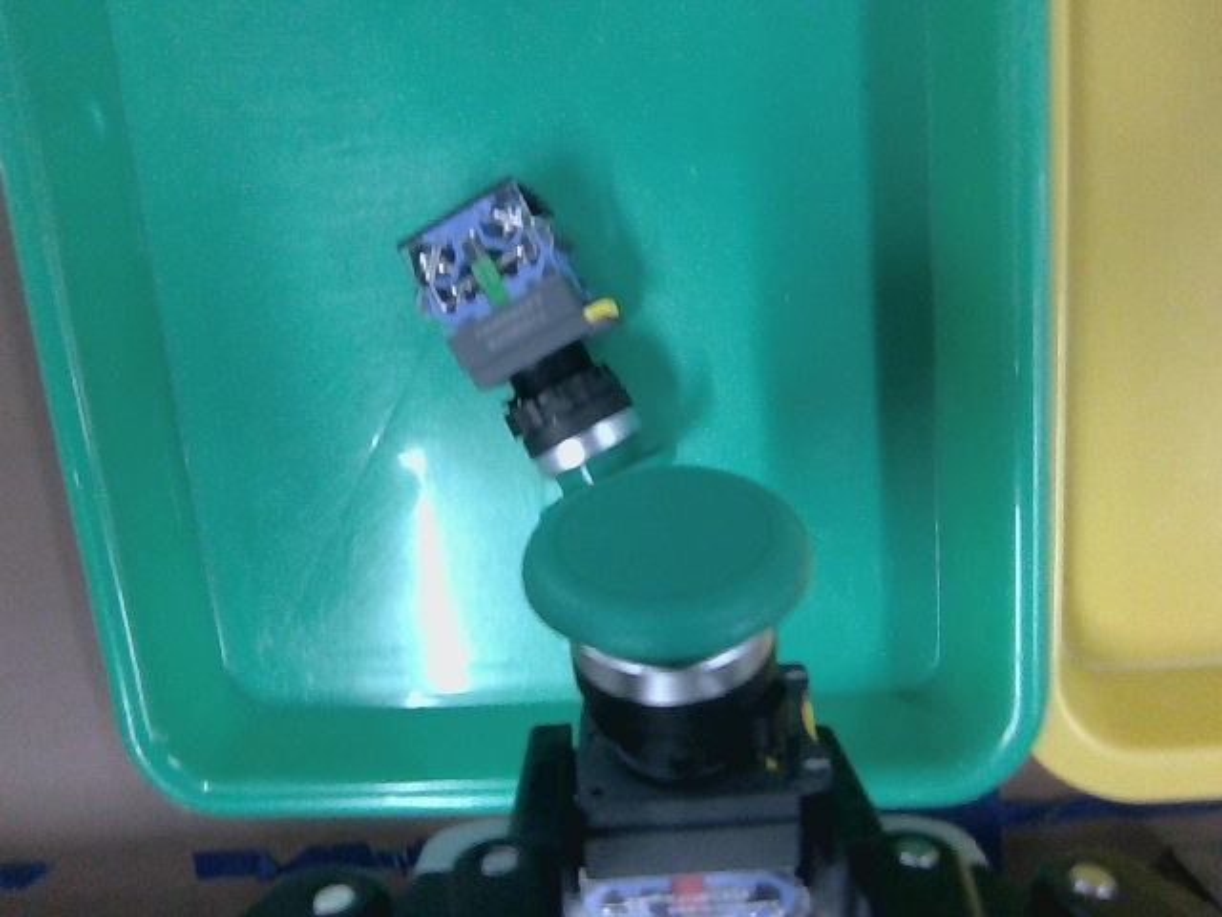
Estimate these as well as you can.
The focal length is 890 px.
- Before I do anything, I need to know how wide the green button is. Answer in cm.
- 4.4 centimeters
